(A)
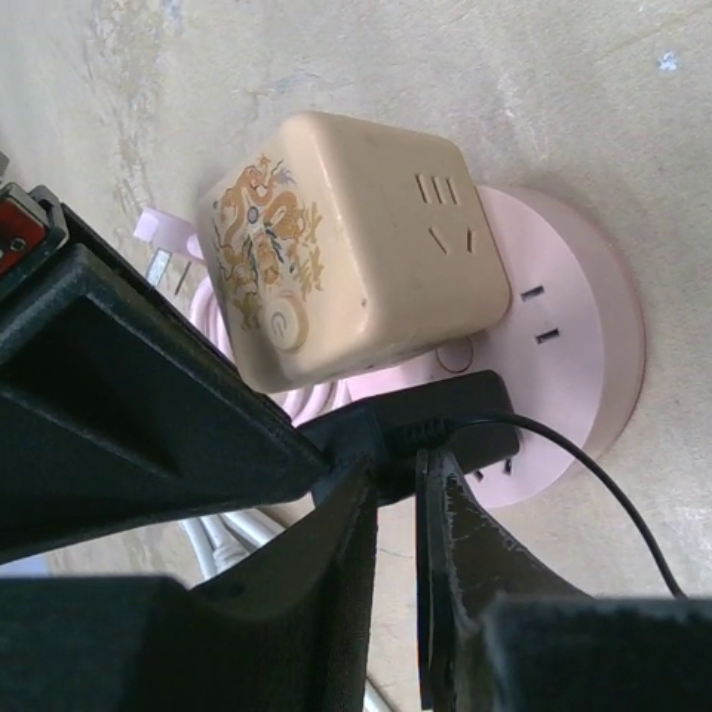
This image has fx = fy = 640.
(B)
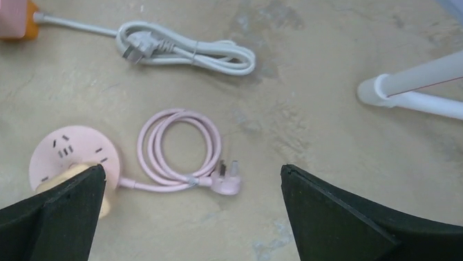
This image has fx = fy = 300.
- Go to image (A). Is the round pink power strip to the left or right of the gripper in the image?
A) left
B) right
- B
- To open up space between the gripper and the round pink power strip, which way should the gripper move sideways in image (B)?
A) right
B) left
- A
